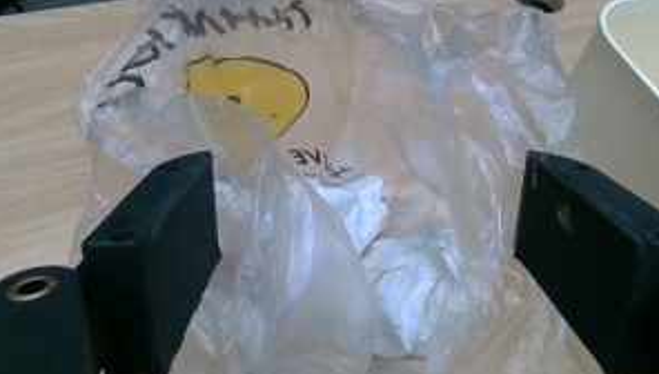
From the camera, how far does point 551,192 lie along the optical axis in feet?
0.292

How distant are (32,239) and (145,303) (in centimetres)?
25.3

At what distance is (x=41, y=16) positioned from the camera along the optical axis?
1.236 ft

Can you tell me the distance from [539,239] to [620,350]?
25mm

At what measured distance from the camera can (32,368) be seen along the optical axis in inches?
1.98

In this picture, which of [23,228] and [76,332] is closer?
[76,332]

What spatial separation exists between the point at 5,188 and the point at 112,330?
27.9 cm

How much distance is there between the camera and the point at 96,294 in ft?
0.219

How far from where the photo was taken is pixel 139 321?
0.068 m

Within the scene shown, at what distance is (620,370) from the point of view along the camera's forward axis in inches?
2.88

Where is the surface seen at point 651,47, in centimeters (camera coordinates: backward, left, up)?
(-23.1, -15.5, 6.7)

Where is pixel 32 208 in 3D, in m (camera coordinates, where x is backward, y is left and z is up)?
(-0.285, 0.177, -0.013)

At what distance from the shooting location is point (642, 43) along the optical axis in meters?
0.226

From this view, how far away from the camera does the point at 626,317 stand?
71 millimetres

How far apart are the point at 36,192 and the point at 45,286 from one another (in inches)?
10.57

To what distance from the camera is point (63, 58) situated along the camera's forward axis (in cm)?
35.3

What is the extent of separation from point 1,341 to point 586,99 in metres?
0.213

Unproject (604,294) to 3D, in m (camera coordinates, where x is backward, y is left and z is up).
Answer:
(-0.075, -0.042, -0.016)

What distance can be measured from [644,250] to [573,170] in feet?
0.082
